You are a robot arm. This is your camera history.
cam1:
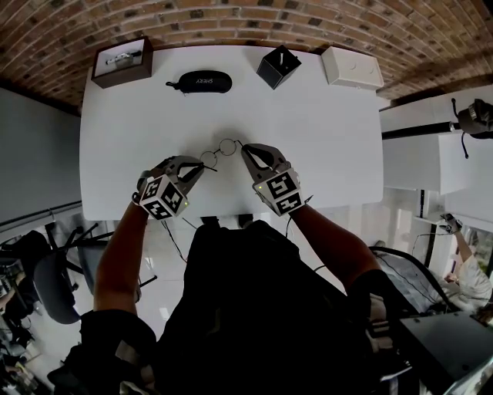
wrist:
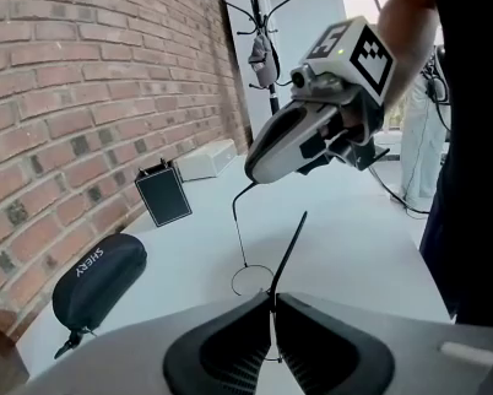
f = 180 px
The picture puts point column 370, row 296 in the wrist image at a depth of 156 mm.
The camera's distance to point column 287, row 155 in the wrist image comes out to 165 mm.
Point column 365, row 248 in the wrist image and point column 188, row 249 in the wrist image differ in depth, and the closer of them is point column 365, row 248 in the wrist image.
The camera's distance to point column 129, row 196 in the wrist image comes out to 490 mm.
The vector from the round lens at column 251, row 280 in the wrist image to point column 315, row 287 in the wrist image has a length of 81 mm.
